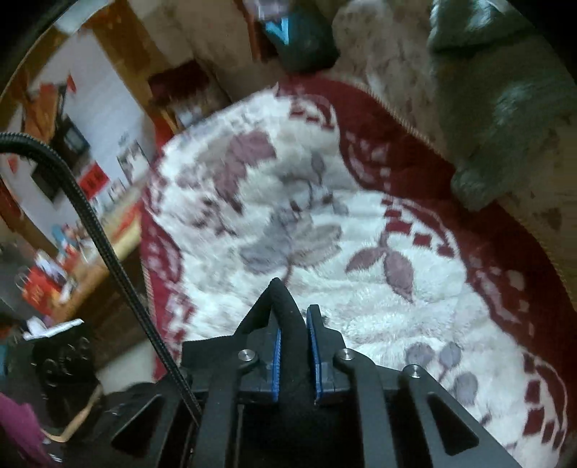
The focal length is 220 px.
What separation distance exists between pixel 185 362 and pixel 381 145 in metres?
0.355

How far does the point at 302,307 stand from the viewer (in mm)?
198

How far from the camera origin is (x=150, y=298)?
315 millimetres

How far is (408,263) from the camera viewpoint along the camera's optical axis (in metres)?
0.194

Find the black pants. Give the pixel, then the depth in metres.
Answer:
[285, 310], 0.123 metres

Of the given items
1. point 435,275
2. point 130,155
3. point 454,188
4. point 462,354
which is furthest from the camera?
point 130,155

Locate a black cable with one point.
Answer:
[90,223]

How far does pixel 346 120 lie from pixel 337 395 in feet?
1.167

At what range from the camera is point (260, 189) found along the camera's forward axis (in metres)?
0.308

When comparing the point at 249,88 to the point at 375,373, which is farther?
the point at 249,88

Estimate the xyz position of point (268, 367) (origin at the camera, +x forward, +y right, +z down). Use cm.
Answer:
(7.3, -0.8, 4.0)

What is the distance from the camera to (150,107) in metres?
1.083

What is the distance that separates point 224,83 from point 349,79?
1.025 meters

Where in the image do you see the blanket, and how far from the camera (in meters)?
(361, 288), 0.194 meters

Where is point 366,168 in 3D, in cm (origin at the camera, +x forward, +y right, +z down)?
(29.4, 11.0, -12.7)

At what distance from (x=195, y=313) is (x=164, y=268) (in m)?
0.130

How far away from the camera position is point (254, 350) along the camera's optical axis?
0.084 metres

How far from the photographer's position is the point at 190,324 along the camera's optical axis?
0.232 m

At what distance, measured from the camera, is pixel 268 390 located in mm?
63

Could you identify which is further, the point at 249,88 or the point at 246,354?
the point at 249,88
